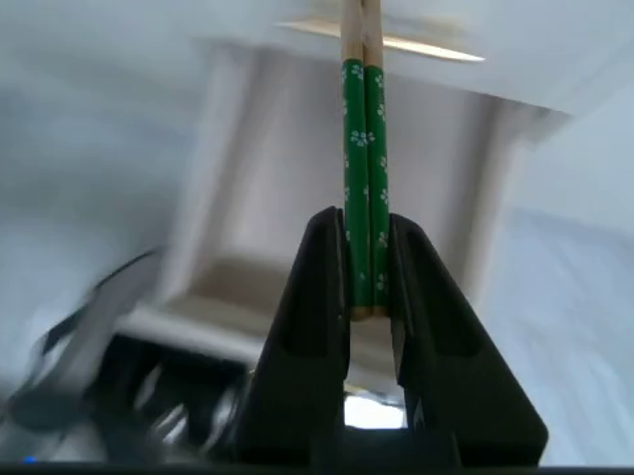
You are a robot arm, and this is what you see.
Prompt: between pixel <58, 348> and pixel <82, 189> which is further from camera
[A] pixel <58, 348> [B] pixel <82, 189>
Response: B

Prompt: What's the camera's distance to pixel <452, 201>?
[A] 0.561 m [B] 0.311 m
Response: A

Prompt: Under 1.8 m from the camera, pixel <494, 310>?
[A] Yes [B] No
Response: A

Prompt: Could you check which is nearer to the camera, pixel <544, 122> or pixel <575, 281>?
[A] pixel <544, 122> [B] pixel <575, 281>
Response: A

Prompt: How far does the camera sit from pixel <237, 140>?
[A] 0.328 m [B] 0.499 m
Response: B

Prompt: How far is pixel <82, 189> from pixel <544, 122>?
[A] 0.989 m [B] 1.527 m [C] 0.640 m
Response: A

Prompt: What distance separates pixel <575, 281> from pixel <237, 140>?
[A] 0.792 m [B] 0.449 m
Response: A

